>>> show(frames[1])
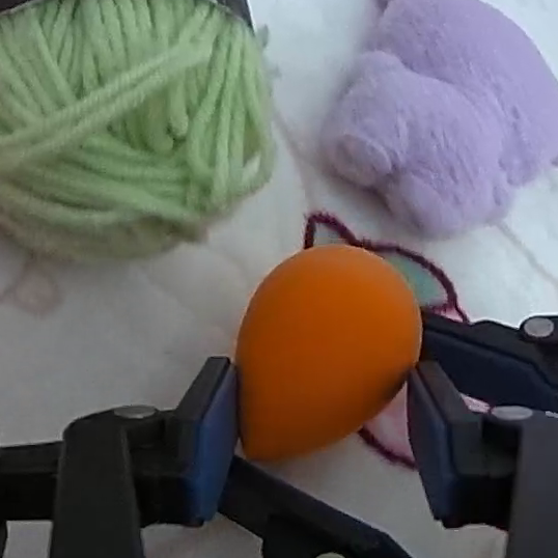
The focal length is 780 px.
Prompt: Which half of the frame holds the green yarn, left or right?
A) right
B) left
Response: B) left

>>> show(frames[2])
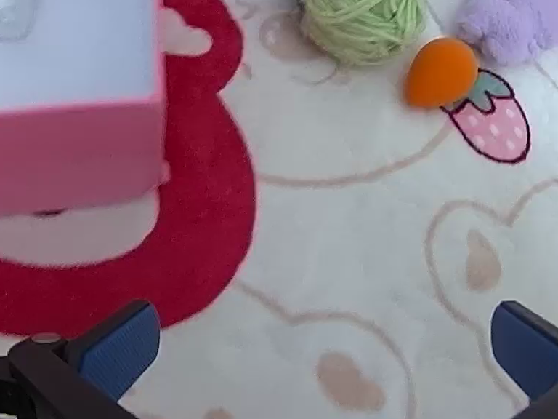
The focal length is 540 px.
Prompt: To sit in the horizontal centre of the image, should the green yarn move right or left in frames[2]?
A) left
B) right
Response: A) left

